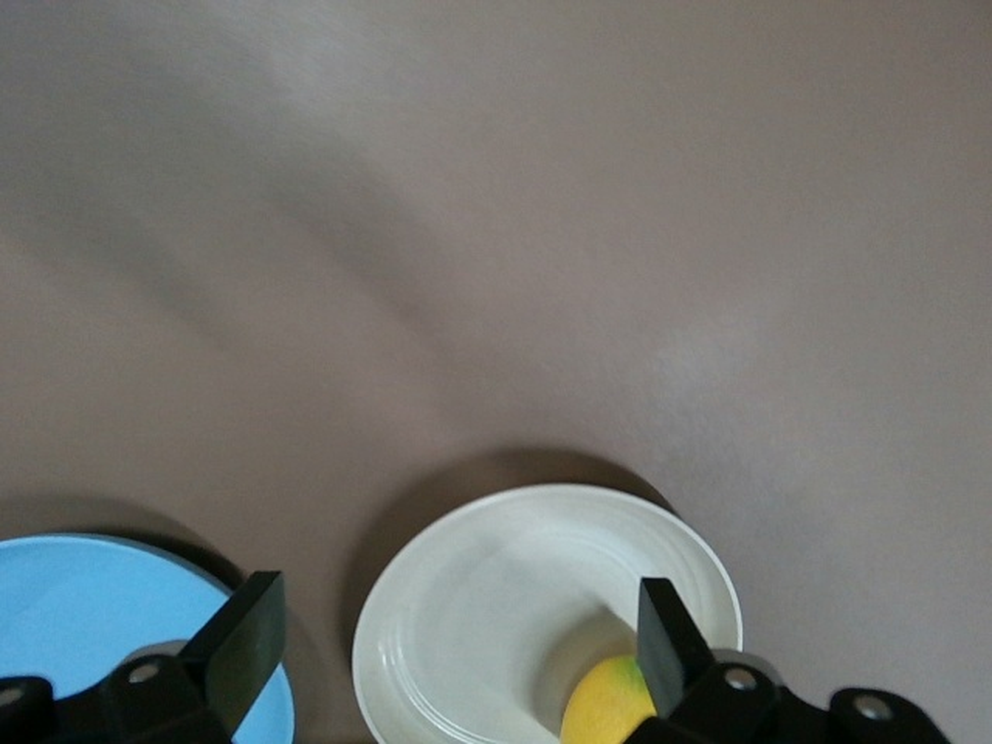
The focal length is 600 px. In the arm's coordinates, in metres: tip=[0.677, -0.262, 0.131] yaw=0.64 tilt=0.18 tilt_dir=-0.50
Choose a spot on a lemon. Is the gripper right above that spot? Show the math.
Lemon: pixel (609, 704)
Where the gripper would land: (458, 438)
Error right in the picture ≈ 0.066 m
Error up in the picture ≈ -0.122 m
Picture right, in the arm's axes = (cos(yaw), sin(yaw)) = (cos(0.64), sin(0.64)) = (0.802, 0.597)
Picture up, in the arm's axes = (-sin(yaw), cos(yaw)) = (-0.597, 0.802)
Move = error right × picture right + error up × picture up = 0.066 × (0.802, 0.597) + (-0.122) × (-0.597, 0.802) = (0.126, -0.058) m
New position = tip + move = (0.677, -0.262) + (0.126, -0.058) = (0.803, -0.320) m
Length of the move = √(0.126² + (-0.058)²) = 0.139 m
Lined up (within 0.02 m)? 0.139 ≥ 0.02, so no
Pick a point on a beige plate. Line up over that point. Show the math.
Beige plate: pixel (464, 619)
Where the gripper would land: (458, 438)
Error right in the picture ≈ -0.001 m
Error up in the picture ≈ -0.095 m
Picture right, in the arm's axes = (cos(yaw), sin(yaw)) = (cos(0.64), sin(0.64)) = (0.802, 0.597)
Picture up, in the arm's axes = (-sin(yaw), cos(yaw)) = (-0.597, 0.802)
Move = error right × picture right + error up × picture up = -0.001 × (0.802, 0.597) + (-0.095) × (-0.597, 0.802) = (0.056, -0.077) m
New position = tip + move = (0.677, -0.262) + (0.056, -0.077) = (0.733, -0.339) m
Length of the move = √(0.056² + (-0.077)²) = 0.095 m
Lined up before the move (within 0.02 m)? 0.095 ≥ 0.02, so no
